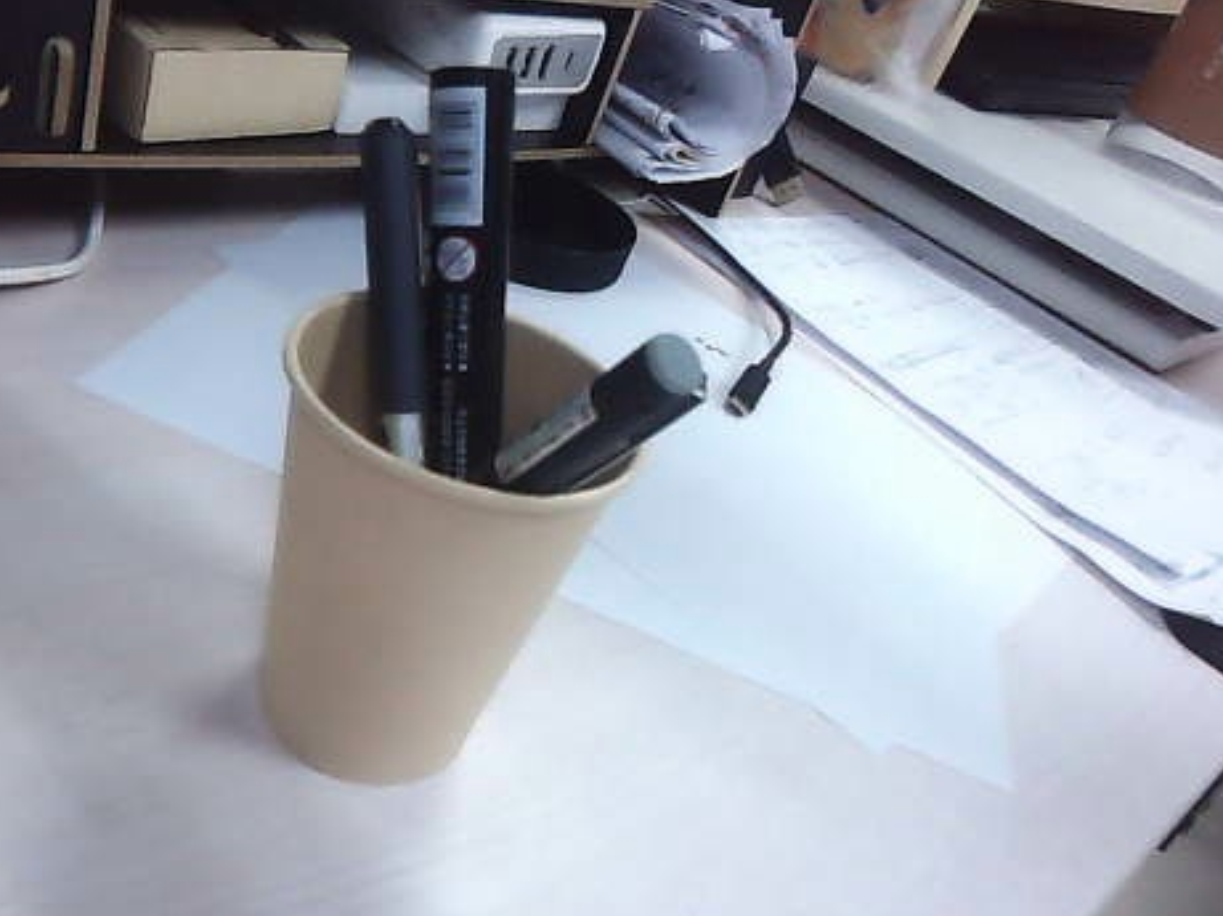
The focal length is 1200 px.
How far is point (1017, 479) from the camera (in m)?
0.49
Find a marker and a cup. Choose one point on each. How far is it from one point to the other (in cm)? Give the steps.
Marker: pixel (656, 383), depth ≈ 19.9 cm
Cup: pixel (415, 574), depth ≈ 22.0 cm
Difference in the image plane ≈ 5.2 cm
Depth difference = 22.0 - 19.9 = 2.1 cm
Straight-line distance = sqrt(difference in the image plane^2 + depth difference^2) = sqrt(5.2^2 + 2.1^2) = 5.6 cm
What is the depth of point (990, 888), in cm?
30.6
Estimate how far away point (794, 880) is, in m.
0.29
